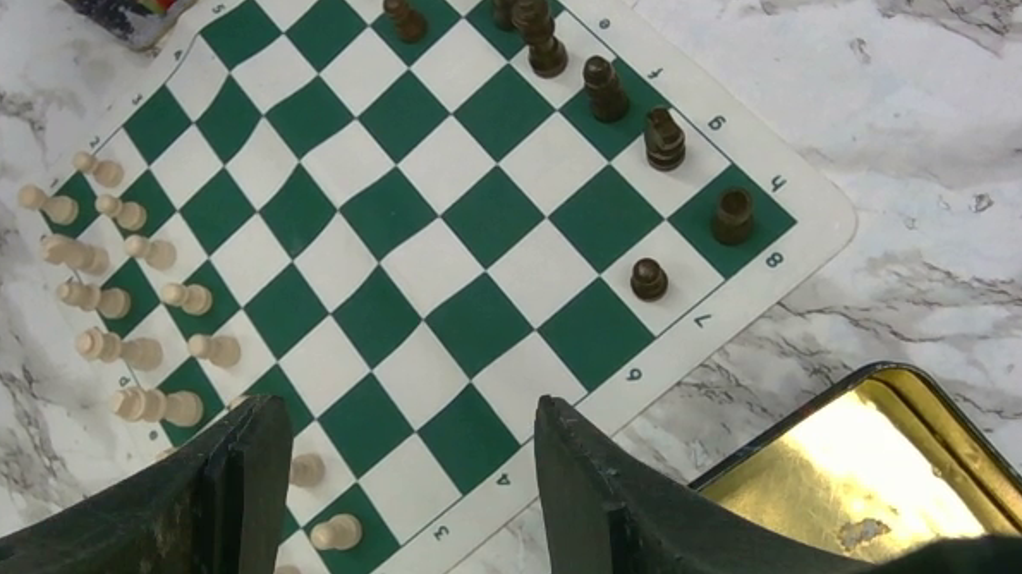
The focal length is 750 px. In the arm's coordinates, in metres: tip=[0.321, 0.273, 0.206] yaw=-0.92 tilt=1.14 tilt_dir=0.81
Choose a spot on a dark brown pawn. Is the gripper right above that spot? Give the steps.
Dark brown pawn: pixel (600, 76)
Going straight down, the gripper lands at: (568, 459)
Gap right in the picture ~ 0.029 m
Gap up in the picture ~ 0.152 m
Picture right, in the arm's axes = (cos(yaw), sin(yaw)) = (cos(-0.92), sin(-0.92)) = (0.606, -0.796)
Picture up, in the arm's axes = (-sin(yaw), cos(yaw)) = (0.796, 0.606)
Move = gap right * picture right + gap up * picture up = 0.029 * (0.606, -0.796) + 0.152 * (0.796, 0.606) = (0.139, 0.069) m
Goal = tip + move = (0.321, 0.273) + (0.139, 0.069) = (0.460, 0.342) m
Distance to move = sqrt(0.139**2 + 0.069**2) = 0.155 m
Lined up (within 0.02 m)? 0.155 >= 0.02, so no
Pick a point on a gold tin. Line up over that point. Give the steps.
Gold tin: pixel (873, 476)
Going straight down, the gripper lands at: (568, 459)
Gap right in the picture ~ 0.116 m
Gap up in the picture ~ -0.010 m
Picture right, in the arm's axes = (cos(yaw), sin(yaw)) = (cos(-0.92), sin(-0.92)) = (0.606, -0.796)
Picture up, in the arm's axes = (-sin(yaw), cos(yaw)) = (0.796, 0.606)
Move = gap right * picture right + gap up * picture up = 0.116 * (0.606, -0.796) + (-0.010) * (0.796, 0.606) = (0.062, -0.098) m
Goal = tip + move = (0.321, 0.273) + (0.062, -0.098) = (0.383, 0.175) m
Distance to move = sqrt(0.062**2 + (-0.098)**2) = 0.116 m
Lined up to begin with (within 0.02 m)? 0.116 >= 0.02, so no
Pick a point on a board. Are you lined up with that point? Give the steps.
Board: pixel (387, 188)
Going straight down, the gripper lands at: (568, 459)
Gap right in the picture ~ -0.082 m
Gap up in the picture ~ 0.134 m
Picture right, in the arm's axes = (cos(yaw), sin(yaw)) = (cos(-0.92), sin(-0.92)) = (0.606, -0.796)
Picture up, in the arm's axes = (-sin(yaw), cos(yaw)) = (0.796, 0.606)
Move = gap right * picture right + gap up * picture up = -0.082 * (0.606, -0.796) + 0.134 * (0.796, 0.606) = (0.057, 0.146) m
Goal = tip + move = (0.321, 0.273) + (0.057, 0.146) = (0.378, 0.419) m
Distance to move = sqrt(0.057**2 + 0.146**2) = 0.157 m
Lined up (within 0.02 m)? 0.157 >= 0.02, so no
